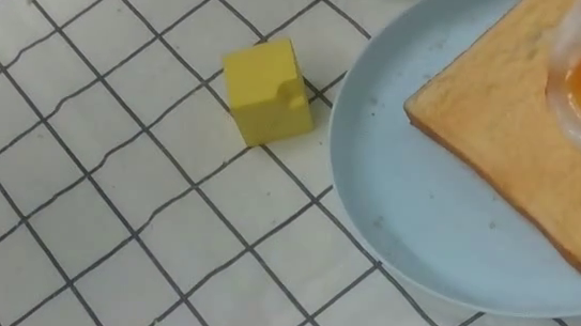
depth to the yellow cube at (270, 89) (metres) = 0.466
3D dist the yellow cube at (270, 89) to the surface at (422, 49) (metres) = 0.085
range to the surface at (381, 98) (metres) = 0.488
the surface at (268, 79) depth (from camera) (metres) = 0.469
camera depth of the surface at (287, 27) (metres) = 0.529
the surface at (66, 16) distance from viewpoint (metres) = 0.567
